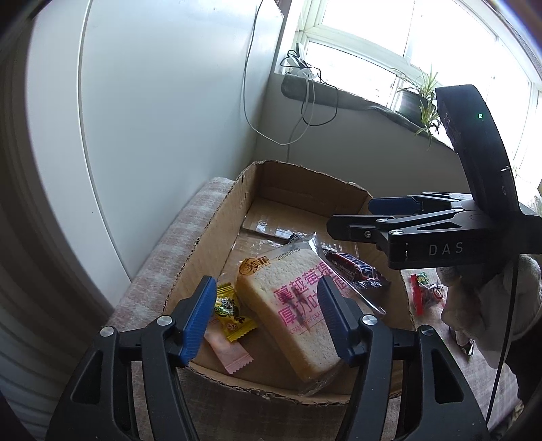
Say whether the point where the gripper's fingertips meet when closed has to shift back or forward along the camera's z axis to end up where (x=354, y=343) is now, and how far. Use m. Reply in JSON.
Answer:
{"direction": "back", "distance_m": 0.062}

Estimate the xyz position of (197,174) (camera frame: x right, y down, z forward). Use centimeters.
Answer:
(-10.6, -7.7, 29.6)

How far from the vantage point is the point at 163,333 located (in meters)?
0.066

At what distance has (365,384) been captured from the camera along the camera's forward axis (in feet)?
0.146

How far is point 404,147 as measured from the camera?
56.3cm

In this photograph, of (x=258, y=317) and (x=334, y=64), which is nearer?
(x=258, y=317)

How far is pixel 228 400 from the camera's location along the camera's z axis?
0.365 feet

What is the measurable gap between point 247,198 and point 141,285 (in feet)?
0.539

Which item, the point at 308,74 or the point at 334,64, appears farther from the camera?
the point at 334,64

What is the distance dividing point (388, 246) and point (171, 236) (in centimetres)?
21.9

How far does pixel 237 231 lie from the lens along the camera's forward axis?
0.236 meters

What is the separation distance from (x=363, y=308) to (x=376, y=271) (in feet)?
0.162

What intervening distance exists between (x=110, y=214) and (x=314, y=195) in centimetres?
25.5

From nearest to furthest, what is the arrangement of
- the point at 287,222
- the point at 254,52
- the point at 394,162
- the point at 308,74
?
the point at 287,222
the point at 254,52
the point at 308,74
the point at 394,162

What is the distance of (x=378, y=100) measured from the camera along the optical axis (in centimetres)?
107.7

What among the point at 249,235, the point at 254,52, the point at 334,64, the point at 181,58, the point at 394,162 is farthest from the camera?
the point at 334,64

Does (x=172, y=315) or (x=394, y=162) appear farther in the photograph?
(x=394, y=162)

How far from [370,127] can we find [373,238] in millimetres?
605

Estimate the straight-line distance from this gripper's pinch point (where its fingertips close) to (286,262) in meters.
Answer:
0.039

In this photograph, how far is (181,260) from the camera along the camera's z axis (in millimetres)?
203

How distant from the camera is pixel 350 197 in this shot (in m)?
0.280

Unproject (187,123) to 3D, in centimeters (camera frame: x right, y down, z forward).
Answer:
(-9.5, -12.2, 21.5)

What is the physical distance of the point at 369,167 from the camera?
25.04 inches

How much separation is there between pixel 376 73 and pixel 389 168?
925 mm

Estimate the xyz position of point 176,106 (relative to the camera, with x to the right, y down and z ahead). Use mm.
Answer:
(-95, -125, 179)

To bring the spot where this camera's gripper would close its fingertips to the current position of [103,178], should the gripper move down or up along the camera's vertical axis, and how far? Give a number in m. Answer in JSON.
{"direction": "up", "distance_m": 0.069}

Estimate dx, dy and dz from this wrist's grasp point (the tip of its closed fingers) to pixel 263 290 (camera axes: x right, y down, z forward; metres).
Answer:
(-0.003, 0.013, 0.020)
